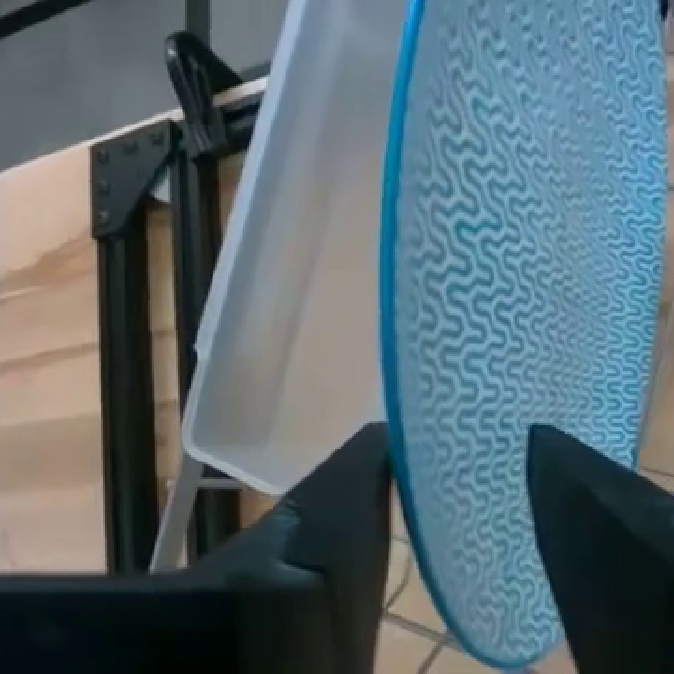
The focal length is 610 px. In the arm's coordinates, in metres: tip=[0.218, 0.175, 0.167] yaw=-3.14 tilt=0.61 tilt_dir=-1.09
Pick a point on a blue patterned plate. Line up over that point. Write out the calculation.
Blue patterned plate: at (472, 203)
Spot straight below the gripper: (462, 448)
Error right in the picture: about 0.006 m
Error up in the picture: about 0.040 m
Picture right, in the arm's axes = (cos(yaw), sin(yaw)) = (cos(-3.14), sin(-3.14)) = (-1.000, -0.002)
Picture up, in the arm's axes = (-sin(yaw), cos(yaw)) = (0.002, -1.000)
Move = error right * picture right + error up * picture up = 0.006 * (-1.000, -0.002) + 0.040 * (0.002, -1.000) = (-0.006, -0.040) m
Goal = tip + move = (0.218, 0.175) + (-0.006, -0.040) = (0.212, 0.135) m
Length of the move = sqrt((-0.006)^2 + (-0.040)^2) = 0.040 m
Lined up before the move (within 0.02 m)? 0.040 >= 0.02, so no
